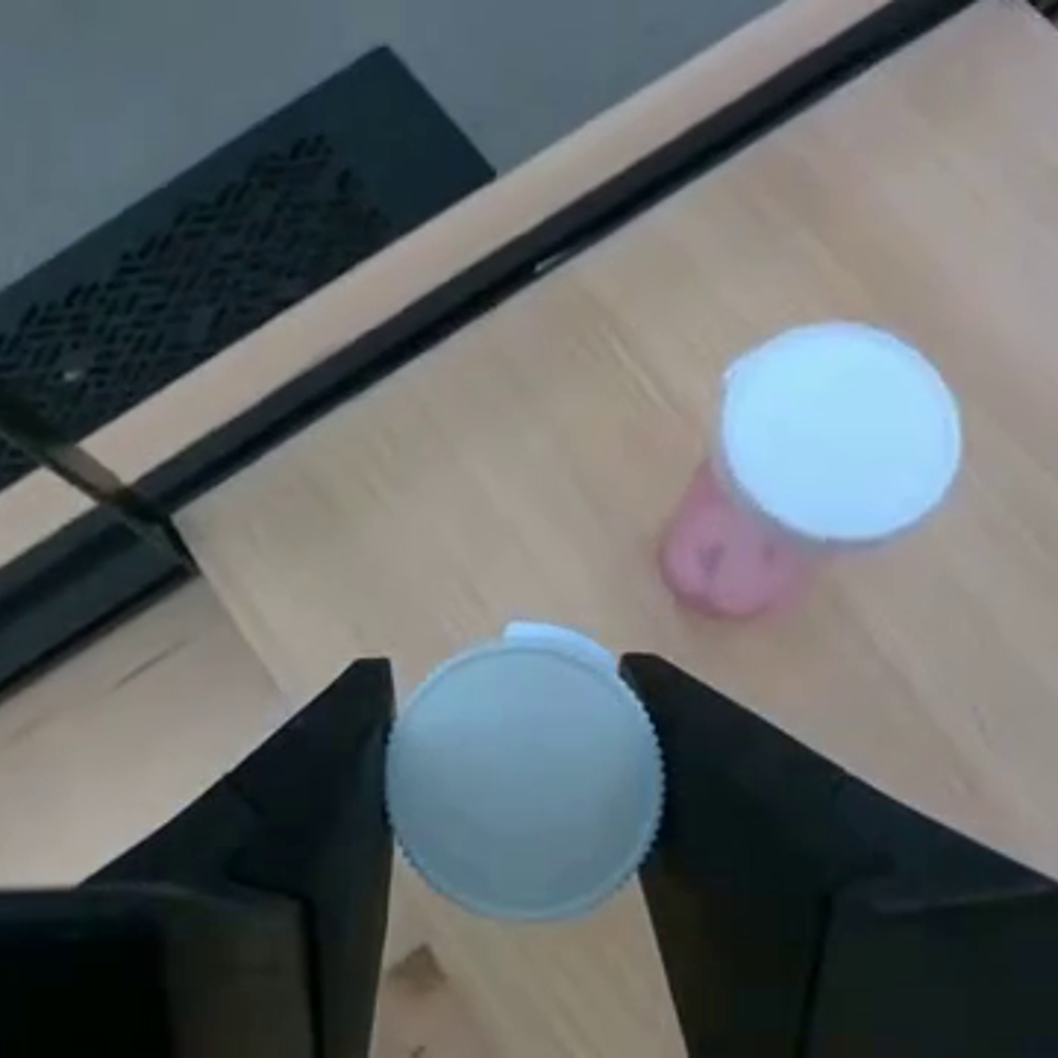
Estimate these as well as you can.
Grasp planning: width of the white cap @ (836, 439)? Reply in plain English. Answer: The estimated width of the white cap @ (836, 439) is 2.6 centimetres.
